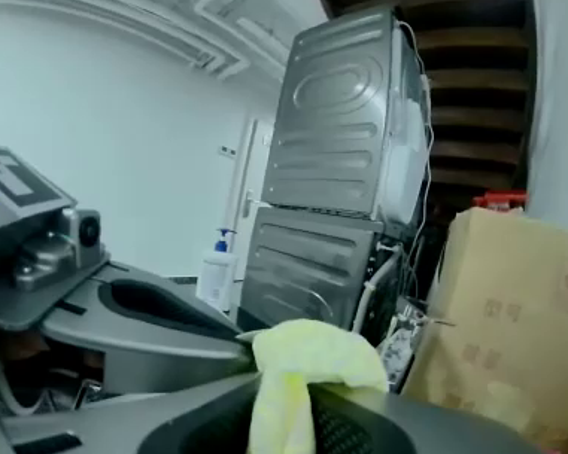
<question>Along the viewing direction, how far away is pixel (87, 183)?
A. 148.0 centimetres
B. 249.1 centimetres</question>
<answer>A</answer>
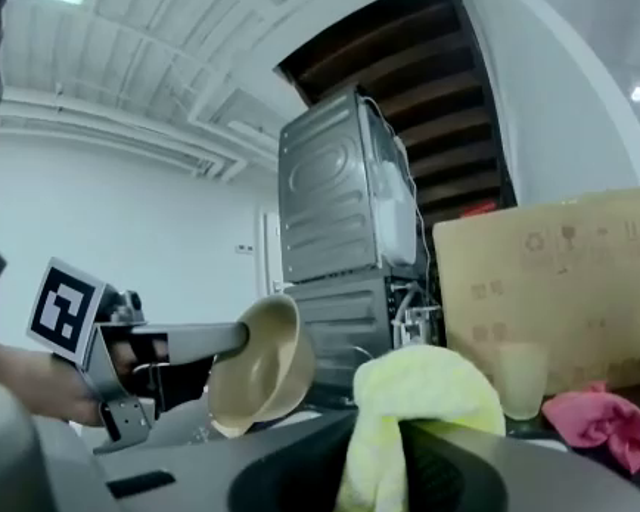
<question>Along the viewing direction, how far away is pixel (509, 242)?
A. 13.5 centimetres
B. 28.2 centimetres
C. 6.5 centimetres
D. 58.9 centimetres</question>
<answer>B</answer>
